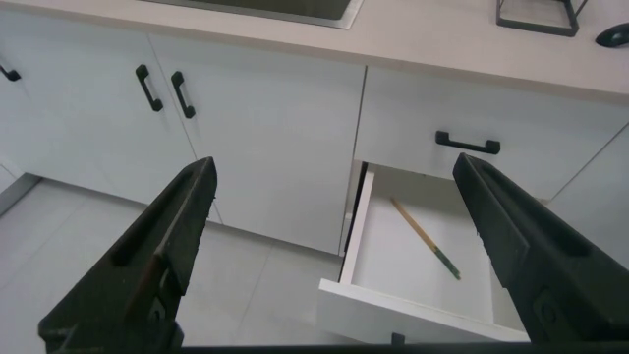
What depth would a depth sensor at the camera report for the spot at pixel column 203, row 265? Answer: 111.3 cm
What depth would a depth sensor at the camera report for the white drawer near column 394, row 257? Answer: 72.4 cm
What depth would a depth sensor at the camera report for the spot at pixel column 58, row 335? Answer: 6.3 cm
What depth would a depth sensor at the camera report for the spot at pixel column 329, row 125? Answer: 61.8 cm
